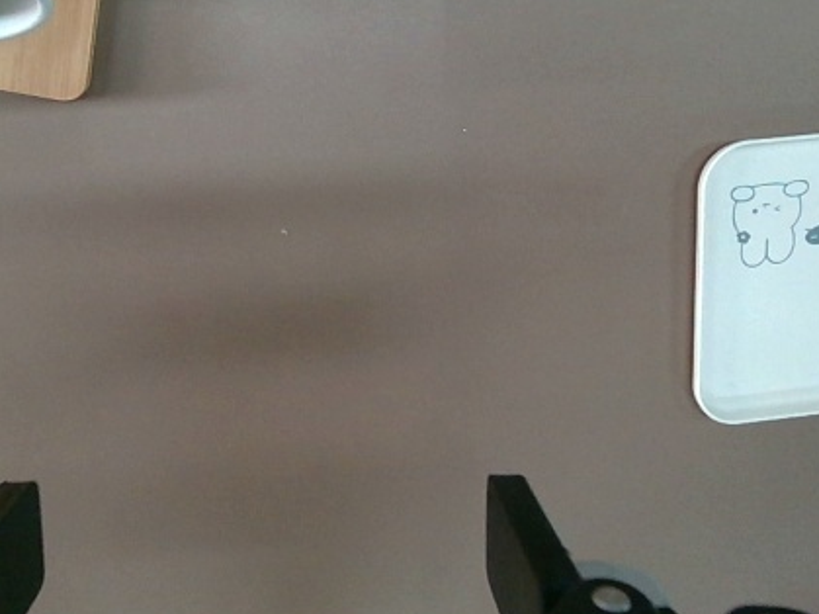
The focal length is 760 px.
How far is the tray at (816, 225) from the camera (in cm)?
59.3
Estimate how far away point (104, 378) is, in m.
0.536
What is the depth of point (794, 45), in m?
0.527
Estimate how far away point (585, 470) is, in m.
0.581
